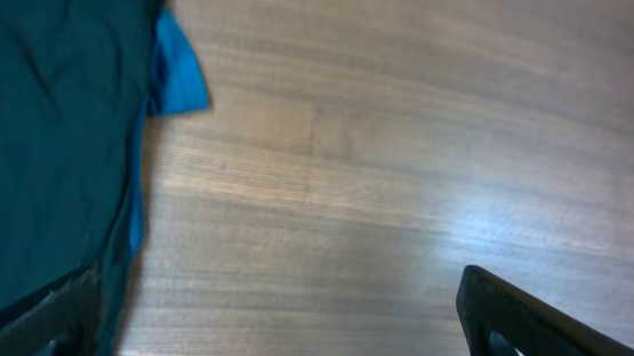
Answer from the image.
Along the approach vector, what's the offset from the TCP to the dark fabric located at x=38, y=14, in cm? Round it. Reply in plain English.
The fingertips would come level with the dark fabric located at x=38, y=14 after a forward move of 21 cm.
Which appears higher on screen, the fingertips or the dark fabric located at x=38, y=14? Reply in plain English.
The dark fabric located at x=38, y=14 is higher in the picture.
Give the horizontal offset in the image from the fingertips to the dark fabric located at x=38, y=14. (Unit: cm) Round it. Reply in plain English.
To be in line with the dark fabric located at x=38, y=14, the fingertips should slide 17 cm left.
